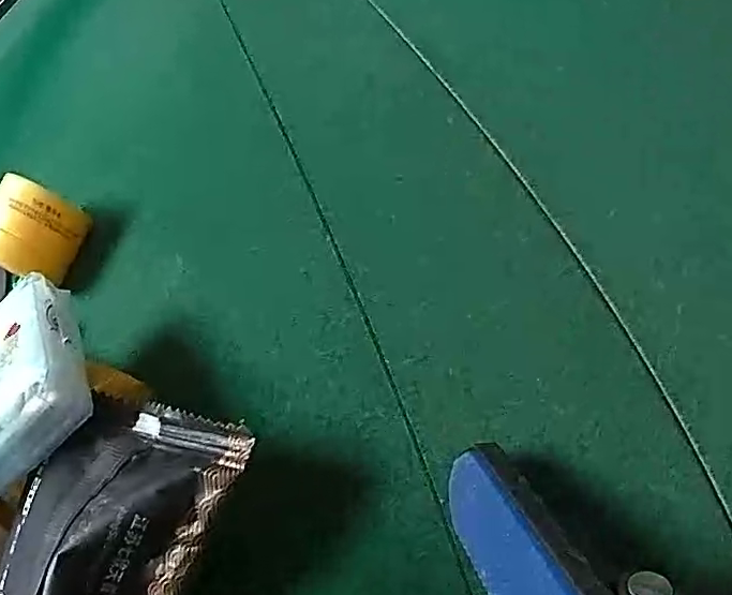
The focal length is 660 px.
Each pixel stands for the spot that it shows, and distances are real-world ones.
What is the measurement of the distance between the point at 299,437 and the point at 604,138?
100 millimetres

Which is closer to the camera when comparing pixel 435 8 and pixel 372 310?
pixel 372 310

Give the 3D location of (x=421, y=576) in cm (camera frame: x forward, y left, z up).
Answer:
(12.4, -1.3, -5.5)

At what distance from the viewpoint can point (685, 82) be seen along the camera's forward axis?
138 millimetres

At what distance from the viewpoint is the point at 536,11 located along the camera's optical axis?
0.560ft

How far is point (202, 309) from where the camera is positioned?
0.19 metres

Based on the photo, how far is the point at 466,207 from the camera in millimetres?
157

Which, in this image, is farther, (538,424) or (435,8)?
(435,8)

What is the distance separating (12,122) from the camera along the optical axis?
349 mm

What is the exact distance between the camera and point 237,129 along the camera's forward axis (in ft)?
0.72

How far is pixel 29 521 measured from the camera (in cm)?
13.2

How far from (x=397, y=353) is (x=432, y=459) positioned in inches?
1.07

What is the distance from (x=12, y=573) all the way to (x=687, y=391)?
5.78 inches

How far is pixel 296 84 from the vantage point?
21.3 centimetres

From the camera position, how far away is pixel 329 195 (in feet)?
0.60

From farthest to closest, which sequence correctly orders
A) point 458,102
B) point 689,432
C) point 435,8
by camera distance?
point 435,8 → point 458,102 → point 689,432

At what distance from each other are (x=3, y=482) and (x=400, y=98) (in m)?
0.15

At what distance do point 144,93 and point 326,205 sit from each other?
0.14 meters

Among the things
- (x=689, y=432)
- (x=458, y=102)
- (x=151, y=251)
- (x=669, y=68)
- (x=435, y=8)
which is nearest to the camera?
(x=689, y=432)

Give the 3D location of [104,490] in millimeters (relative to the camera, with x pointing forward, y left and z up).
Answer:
(124, 52, -41)

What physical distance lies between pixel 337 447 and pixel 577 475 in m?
0.06

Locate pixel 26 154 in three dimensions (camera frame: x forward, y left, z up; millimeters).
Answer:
(314, 180, 77)

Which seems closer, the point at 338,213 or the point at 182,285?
the point at 338,213
